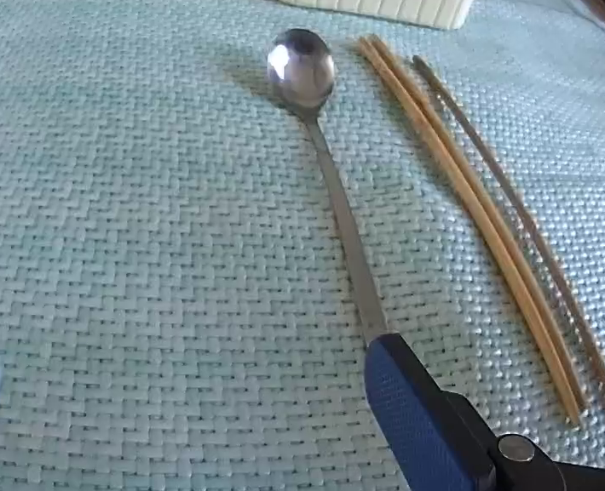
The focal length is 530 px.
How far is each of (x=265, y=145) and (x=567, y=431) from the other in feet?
0.591

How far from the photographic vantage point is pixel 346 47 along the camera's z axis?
295mm

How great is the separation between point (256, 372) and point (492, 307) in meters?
0.105

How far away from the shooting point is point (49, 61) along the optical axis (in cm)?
23.5

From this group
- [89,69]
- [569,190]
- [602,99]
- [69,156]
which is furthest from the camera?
[602,99]

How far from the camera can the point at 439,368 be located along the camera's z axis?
186 millimetres

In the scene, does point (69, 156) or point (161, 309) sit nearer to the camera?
point (161, 309)

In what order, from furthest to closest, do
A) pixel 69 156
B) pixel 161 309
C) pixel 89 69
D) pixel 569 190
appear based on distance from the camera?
pixel 569 190 → pixel 89 69 → pixel 69 156 → pixel 161 309

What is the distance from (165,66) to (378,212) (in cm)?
13.0

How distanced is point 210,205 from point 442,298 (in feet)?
0.326

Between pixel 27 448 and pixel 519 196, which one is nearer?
pixel 27 448

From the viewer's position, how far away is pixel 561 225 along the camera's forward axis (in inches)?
10.05

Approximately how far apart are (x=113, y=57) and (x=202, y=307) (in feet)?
0.495

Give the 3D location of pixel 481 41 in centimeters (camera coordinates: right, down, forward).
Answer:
(14.2, -14.7, 36.1)

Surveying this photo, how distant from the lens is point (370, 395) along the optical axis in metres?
0.119

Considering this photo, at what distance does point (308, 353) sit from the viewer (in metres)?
0.178

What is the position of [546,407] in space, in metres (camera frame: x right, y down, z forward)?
(0.100, 0.064, 0.188)

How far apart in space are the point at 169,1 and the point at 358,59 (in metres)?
0.121

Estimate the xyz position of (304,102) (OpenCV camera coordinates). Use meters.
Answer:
(0.002, -0.068, 0.248)

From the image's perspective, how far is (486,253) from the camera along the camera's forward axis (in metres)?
0.227

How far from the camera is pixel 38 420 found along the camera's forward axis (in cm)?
13.8

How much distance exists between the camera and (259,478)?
0.147 meters

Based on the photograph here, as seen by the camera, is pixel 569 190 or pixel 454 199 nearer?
pixel 454 199
